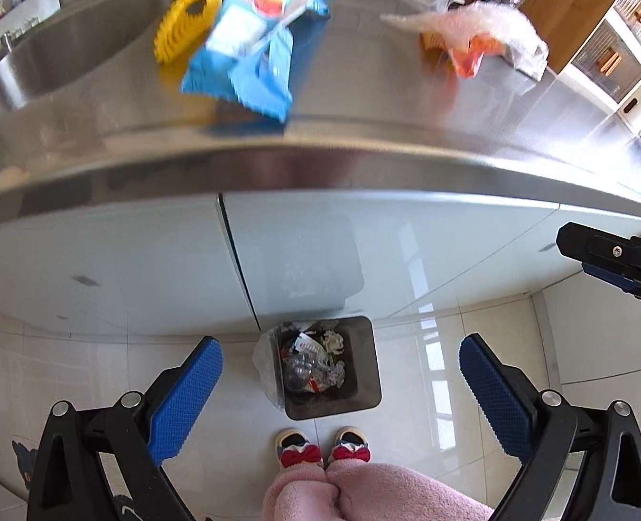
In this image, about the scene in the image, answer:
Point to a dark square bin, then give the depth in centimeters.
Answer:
(366, 368), 58.4 centimeters

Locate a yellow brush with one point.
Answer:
(185, 21)

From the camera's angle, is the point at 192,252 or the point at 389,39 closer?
the point at 389,39

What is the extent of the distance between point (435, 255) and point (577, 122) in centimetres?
28.6

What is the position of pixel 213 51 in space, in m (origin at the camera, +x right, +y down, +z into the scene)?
(-0.052, -0.096, 0.104)

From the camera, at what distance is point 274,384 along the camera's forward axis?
598 millimetres

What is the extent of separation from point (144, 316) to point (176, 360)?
1.077ft

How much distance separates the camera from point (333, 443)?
2.482ft

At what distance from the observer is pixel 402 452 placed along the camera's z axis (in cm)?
76.5

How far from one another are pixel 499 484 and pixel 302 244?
1229mm

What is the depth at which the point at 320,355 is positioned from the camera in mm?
679

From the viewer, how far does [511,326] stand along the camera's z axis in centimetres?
98.6

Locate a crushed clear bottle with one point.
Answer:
(302, 368)

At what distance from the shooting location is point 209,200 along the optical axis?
19.5cm

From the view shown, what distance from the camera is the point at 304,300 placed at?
50.6 centimetres

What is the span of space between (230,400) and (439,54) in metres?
0.896

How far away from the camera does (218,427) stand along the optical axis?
0.721 metres

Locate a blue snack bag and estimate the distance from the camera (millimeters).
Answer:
(257,45), 111 millimeters

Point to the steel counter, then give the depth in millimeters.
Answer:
(390, 107), 153 millimeters

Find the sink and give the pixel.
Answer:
(58, 49)

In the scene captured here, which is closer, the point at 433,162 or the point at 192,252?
the point at 433,162

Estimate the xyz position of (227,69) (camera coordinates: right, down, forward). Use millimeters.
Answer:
(-44, -86, 107)

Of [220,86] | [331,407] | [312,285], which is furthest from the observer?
[331,407]
